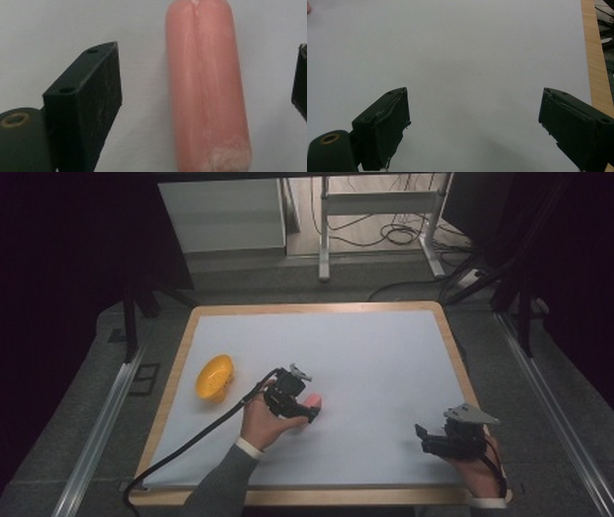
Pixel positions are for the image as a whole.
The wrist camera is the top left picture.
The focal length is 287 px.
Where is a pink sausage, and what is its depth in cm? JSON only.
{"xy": [207, 90], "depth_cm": 11.0}
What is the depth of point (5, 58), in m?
0.16
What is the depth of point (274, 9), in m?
0.18
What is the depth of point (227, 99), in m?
0.11
